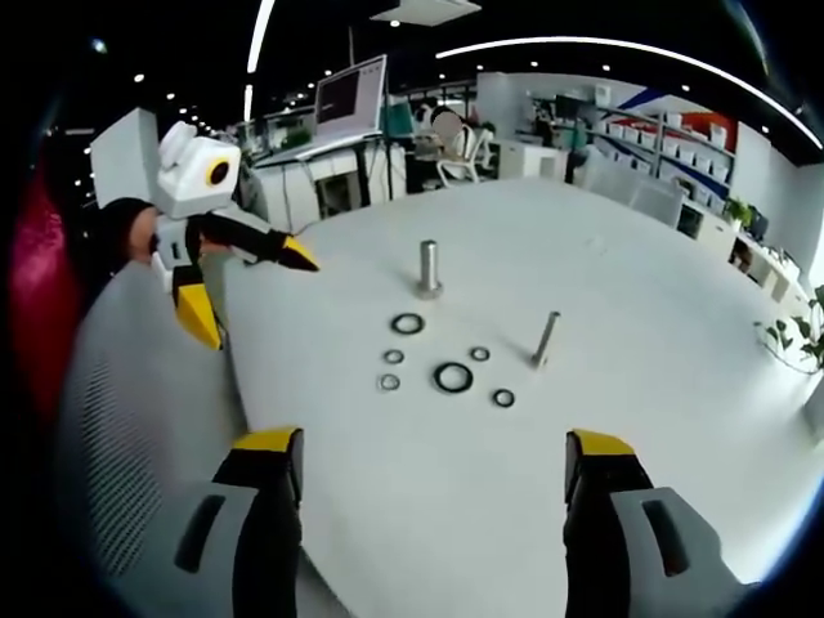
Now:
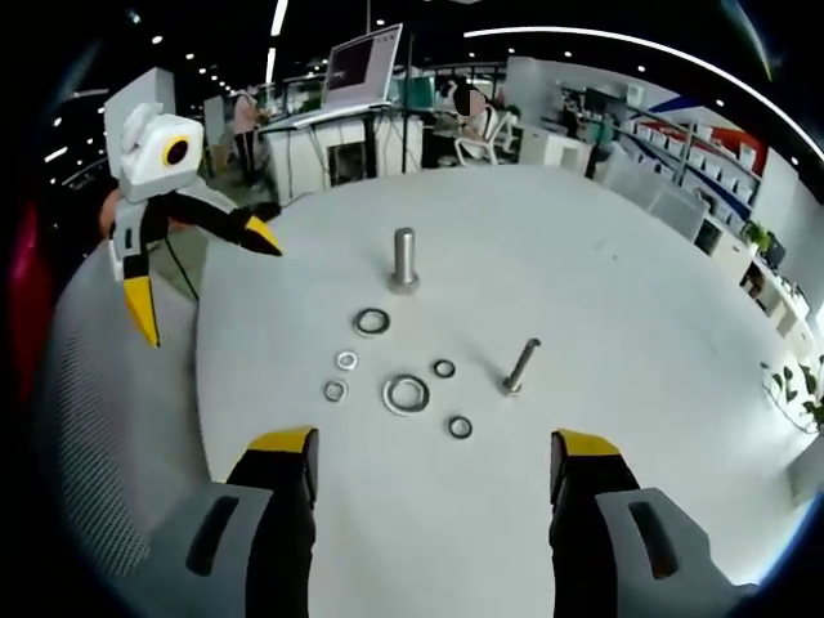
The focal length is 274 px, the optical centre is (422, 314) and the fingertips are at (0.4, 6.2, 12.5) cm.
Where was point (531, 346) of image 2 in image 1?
[551, 321]
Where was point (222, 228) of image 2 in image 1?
[259, 248]
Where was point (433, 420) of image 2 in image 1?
[479, 395]
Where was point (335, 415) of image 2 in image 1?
[393, 401]
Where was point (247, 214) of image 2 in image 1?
[282, 234]
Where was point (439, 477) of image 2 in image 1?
[494, 441]
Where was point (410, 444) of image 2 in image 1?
[461, 418]
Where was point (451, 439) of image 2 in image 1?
[497, 409]
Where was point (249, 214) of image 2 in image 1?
[283, 234]
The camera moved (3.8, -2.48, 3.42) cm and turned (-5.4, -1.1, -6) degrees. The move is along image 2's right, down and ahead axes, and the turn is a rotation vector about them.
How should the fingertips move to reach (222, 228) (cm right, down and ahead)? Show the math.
Match in image 1: (259, 248)
Lens distortion: too large to triangulate
Estimated depth ~ 19.2 cm
Right of the camera ~ -18.3 cm
Down from the camera ~ -7.9 cm
Offset = (right, down, depth) - fingertips = (-18.3, -7.9, 19.2) - (0.4, 6.2, 12.5) = (-18.7, -14.1, 6.7) cm
Between the fingers? no
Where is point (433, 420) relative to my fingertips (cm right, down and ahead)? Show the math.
Match in image 1: (479, 395)
Lens distortion: small
With the camera's turn undone = (479, 395) rotated by (5.4, 1.1, 6) degrees = (476, 374)
Disparity in y = 374 - 420 = -46 px
Pixels from centre = 374 - 314 = 60 px
Depth = (focal length * move down - pixels from centre * move ahead) / disparity = (274 * (-2.48) - 60 * 3.42) / (-46) = (-679.52 - 205.2) / (-46) = -884.72 / (-46) = 19.2 cm
Right of the camera ~ 0.8 cm
Down from the camera ~ 7.8 cm
Offset = (right, down, depth) - fingertips = (0.8, 7.8, 19.2) - (0.4, 6.2, 12.5) = (0.4, 1.6, 6.7) cm
Between the fingers? no
